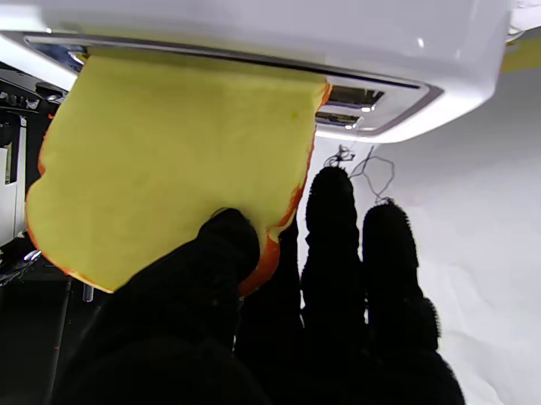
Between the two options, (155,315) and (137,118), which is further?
(137,118)

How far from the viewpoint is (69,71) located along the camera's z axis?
0.15 metres

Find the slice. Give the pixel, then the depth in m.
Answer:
(169,163), 0.113 m

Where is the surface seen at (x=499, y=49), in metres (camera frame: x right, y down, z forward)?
(0.075, -0.050, 0.103)

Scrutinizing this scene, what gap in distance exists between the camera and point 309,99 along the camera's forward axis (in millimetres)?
110

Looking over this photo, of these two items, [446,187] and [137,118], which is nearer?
[137,118]

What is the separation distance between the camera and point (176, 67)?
0.12m

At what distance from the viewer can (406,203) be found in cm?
63.2

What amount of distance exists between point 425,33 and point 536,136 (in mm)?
504

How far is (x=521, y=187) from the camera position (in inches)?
18.10

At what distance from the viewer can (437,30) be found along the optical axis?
95 mm

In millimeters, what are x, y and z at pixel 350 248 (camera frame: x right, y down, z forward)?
(30, 17, 114)

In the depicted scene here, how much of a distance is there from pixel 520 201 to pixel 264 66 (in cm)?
51.3

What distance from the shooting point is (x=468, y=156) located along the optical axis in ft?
1.78

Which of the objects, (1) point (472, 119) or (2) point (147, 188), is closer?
(2) point (147, 188)

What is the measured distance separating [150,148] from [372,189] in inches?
26.37

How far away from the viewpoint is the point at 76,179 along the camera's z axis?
11.6 centimetres

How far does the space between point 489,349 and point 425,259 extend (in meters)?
0.17
